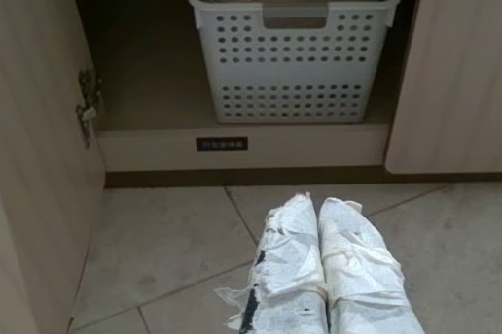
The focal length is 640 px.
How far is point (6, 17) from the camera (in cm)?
58.6
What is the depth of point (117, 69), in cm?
100.0
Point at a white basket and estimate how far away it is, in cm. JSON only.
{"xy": [290, 55], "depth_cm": 82.4}
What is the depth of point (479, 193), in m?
0.949
